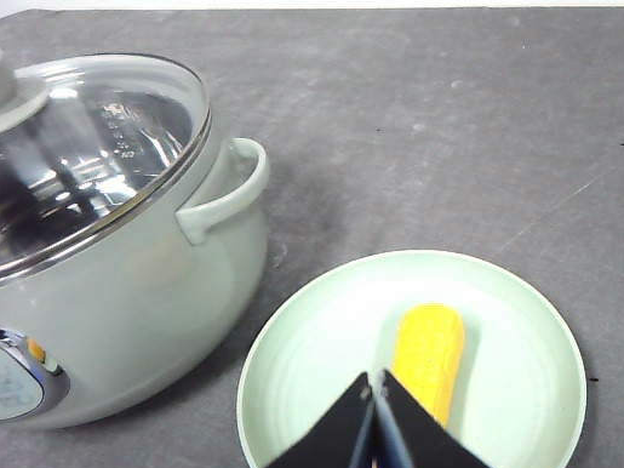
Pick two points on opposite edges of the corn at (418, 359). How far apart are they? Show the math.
True size ≈ 3.7 cm
Edges: (394, 354), (457, 368)
Size in the image = √((457 − 394)² + (368 − 354)²) = 65 px
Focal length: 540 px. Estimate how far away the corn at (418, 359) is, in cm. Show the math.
Distance from the camera = focal length × true size ÷ size in the image = 540 × 3.7 ÷ 65 = 30.7 cm
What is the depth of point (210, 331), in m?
0.343
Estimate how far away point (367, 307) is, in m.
0.381
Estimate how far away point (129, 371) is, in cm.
31.2
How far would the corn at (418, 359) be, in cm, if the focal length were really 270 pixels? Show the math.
Distance from the camera = focal length × true size ÷ size in the image = 270 × 3.7 ÷ 65 = 15.4 cm
